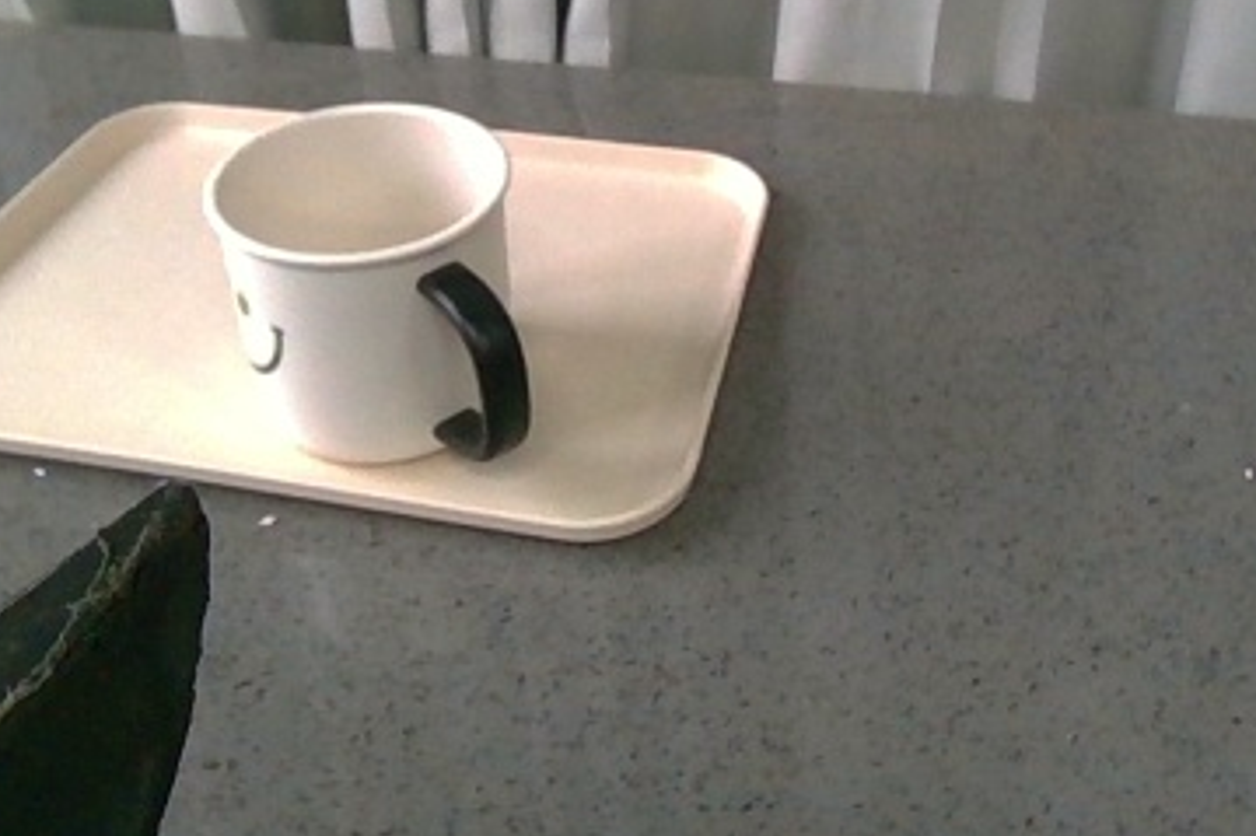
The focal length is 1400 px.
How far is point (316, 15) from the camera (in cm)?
74.0
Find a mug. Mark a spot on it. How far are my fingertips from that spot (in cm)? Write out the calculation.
Where the fingertips would meet: pixel (781, 532), depth ≈ 10.0 cm
Mug: pixel (365, 281), depth ≈ 40.2 cm
Ahead = object depth − fingertip depth = 40.2 − 10.0 = 30.2 cm
Right of the fingertips ≈ -9.6 cm
Down from the fingertips ≈ -0.5 cm
Straight-line distance = √(ahead² + right² + down²) = √(30.2² + (-9.6)² + (-0.5)²) = 31.7 cm
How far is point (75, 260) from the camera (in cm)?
55.1
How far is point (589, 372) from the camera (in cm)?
49.0
